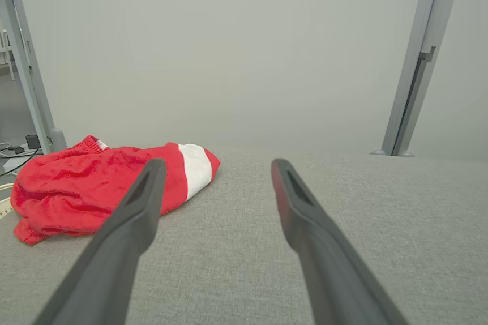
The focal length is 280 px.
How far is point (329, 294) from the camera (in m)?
0.060
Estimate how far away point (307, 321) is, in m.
0.202
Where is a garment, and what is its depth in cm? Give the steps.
Location: (72, 184)
Opposite edges: (12, 205), (210, 152)
Apparent size = √((210 − 12)² + (205 − 152)²) = 205 px
Real size ≈ 25.2 cm
Depth = focal length × real size / apparent size = 280 × 25.2 / 205 = 34.4 cm
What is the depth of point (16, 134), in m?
1.404
